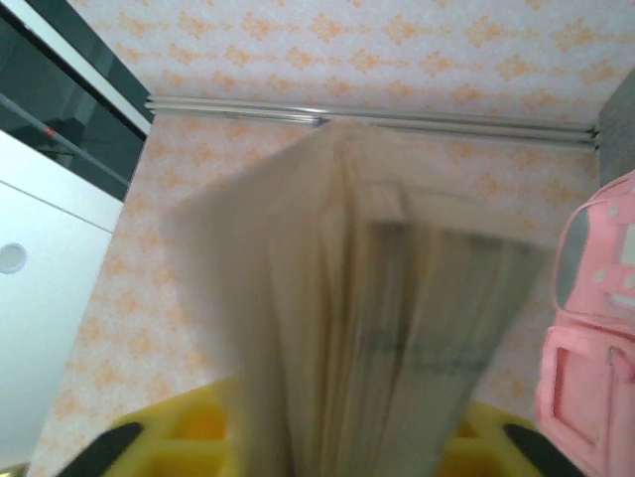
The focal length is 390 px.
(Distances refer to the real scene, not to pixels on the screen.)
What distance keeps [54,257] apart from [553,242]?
214.0 cm

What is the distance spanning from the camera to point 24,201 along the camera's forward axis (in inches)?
68.86

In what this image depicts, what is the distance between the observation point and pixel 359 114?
0.815 metres

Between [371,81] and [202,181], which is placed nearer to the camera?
[371,81]

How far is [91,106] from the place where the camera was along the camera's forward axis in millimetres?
2380

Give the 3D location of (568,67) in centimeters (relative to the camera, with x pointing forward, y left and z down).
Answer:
(60.5, -38.9, -26.5)

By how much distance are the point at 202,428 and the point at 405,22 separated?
65.5 centimetres

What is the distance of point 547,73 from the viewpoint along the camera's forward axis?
2.050 ft

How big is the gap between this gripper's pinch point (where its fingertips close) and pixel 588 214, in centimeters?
39.8

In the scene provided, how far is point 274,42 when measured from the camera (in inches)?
26.93

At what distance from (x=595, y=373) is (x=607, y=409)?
0.037 metres

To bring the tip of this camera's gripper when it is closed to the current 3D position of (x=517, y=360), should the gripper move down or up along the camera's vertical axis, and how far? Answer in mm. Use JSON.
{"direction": "down", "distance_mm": 173}

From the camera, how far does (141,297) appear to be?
79.6 cm

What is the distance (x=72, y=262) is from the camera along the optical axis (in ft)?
6.667

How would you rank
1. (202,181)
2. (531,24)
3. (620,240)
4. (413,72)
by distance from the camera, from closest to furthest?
1. (620,240)
2. (531,24)
3. (413,72)
4. (202,181)

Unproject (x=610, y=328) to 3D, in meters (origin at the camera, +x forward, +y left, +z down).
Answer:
(0.316, -0.238, 0.077)

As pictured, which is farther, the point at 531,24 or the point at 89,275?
the point at 89,275

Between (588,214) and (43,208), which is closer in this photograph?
(588,214)

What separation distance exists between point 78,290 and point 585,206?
7.656 ft

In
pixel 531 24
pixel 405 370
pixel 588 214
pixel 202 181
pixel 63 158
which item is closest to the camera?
pixel 405 370

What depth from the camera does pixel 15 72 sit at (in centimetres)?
207.1

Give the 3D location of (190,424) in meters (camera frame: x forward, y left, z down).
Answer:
(0.065, 0.022, 0.032)

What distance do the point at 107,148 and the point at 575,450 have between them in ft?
8.970

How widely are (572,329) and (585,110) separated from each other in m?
0.490

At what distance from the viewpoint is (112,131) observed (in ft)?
8.143

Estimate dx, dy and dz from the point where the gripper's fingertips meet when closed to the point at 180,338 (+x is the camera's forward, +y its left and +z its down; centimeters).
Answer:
(66.3, 27.7, 16.6)

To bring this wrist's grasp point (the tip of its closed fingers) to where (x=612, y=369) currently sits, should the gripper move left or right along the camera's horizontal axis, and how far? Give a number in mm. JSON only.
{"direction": "right", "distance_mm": 230}
